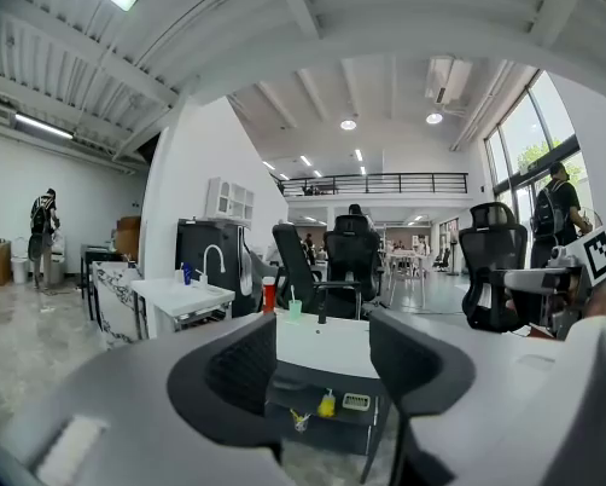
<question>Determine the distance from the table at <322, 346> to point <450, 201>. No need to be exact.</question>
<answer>~24 ft.</answer>
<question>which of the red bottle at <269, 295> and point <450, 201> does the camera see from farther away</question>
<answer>Point <450, 201>.</answer>
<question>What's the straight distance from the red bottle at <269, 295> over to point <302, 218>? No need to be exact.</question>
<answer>~23 ft.</answer>
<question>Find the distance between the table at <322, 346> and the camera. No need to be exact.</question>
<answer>~2 ft.</answer>
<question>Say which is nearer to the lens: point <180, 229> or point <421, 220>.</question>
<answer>Point <180, 229>.</answer>
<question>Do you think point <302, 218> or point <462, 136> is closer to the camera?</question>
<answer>Point <462, 136>.</answer>
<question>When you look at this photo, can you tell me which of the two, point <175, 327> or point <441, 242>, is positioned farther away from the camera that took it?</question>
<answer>Point <441, 242>.</answer>
